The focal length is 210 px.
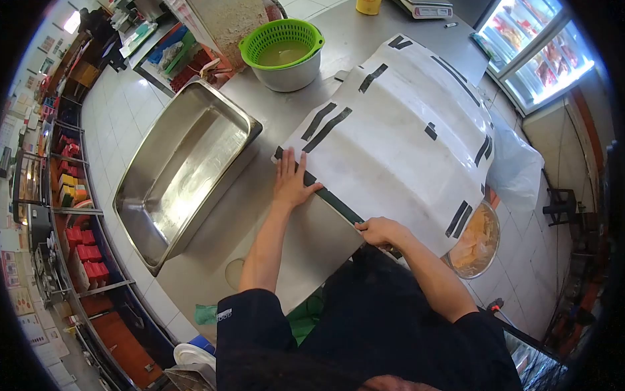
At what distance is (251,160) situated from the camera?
0.560 metres

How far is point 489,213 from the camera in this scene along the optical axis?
72.4cm

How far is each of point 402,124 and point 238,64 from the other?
59.3 centimetres

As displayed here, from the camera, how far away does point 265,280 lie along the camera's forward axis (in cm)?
34.2

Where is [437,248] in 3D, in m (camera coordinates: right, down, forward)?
(0.372, 0.158, 0.514)

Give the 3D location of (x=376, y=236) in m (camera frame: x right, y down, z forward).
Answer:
(0.139, 0.089, 0.426)

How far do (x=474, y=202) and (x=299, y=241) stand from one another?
0.562 meters

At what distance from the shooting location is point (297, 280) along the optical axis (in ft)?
1.861

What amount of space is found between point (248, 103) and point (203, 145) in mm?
206

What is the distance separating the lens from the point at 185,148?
59.5 centimetres

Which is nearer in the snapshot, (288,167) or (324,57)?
(288,167)

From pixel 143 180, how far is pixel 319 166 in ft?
2.056

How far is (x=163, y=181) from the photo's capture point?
0.592m

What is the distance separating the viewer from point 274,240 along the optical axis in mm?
409

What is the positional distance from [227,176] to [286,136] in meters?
0.207

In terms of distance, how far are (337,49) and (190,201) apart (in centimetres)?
72.8

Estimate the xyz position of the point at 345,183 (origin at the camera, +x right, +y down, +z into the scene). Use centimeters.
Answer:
(9.0, -3.3, 55.8)

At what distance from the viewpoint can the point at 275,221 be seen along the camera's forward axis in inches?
17.34

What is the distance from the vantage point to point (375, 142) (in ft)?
1.771
